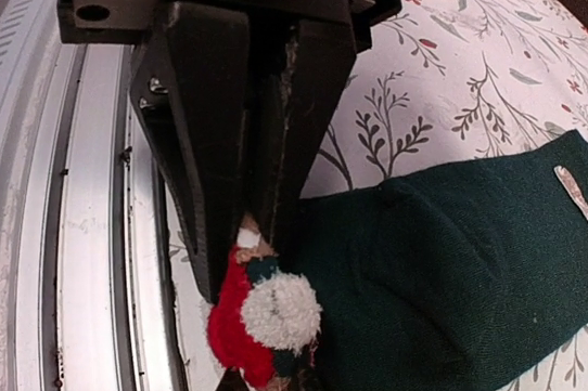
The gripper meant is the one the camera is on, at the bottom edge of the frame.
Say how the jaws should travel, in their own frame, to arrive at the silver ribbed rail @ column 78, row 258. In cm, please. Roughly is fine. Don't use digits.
seven centimetres left, one centimetre up and four centimetres forward
